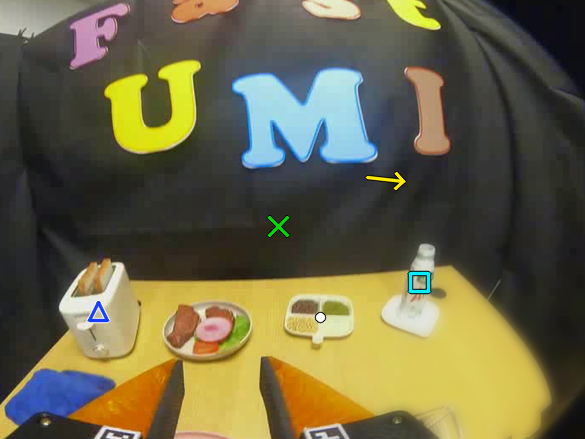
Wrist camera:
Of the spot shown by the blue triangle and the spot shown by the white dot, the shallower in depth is the spot shown by the blue triangle.
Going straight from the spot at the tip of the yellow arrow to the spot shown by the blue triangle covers 86.4 cm.
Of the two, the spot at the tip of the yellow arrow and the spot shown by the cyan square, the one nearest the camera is the spot shown by the cyan square.
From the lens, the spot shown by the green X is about 80.5 cm away.
